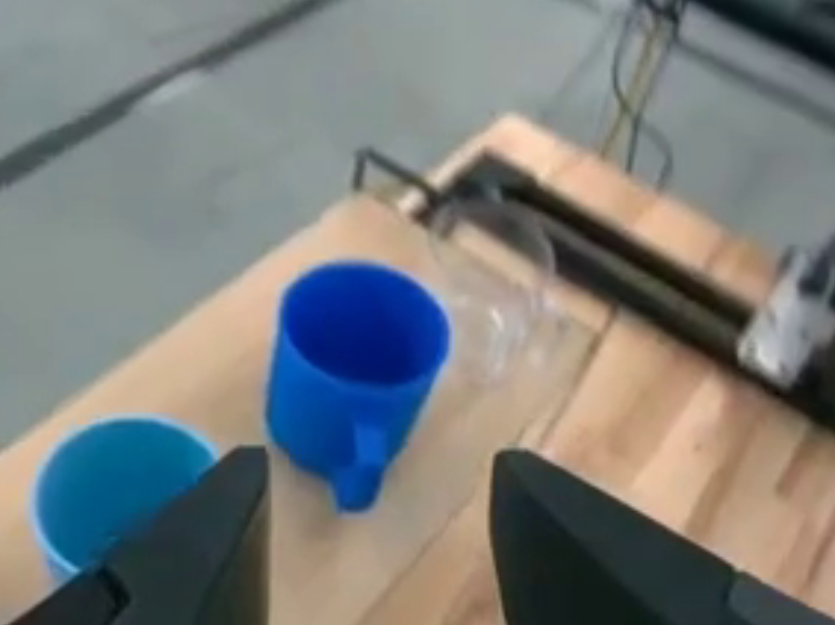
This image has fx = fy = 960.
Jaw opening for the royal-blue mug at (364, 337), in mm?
79
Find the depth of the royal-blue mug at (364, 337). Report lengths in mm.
515
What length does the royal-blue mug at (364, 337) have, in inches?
4.5
